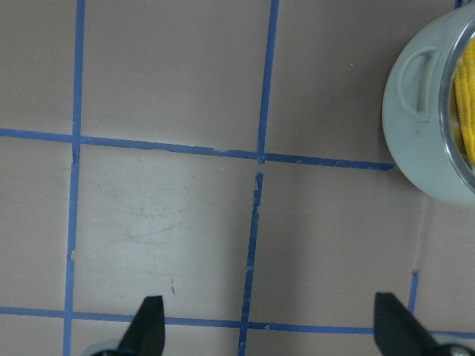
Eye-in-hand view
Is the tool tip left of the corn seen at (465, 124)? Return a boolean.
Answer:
True
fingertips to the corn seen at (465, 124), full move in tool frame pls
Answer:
Right by 9.7 in, up by 3.7 in, forward by 9.8 in
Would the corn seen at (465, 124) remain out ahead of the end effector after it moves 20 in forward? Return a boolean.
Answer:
False
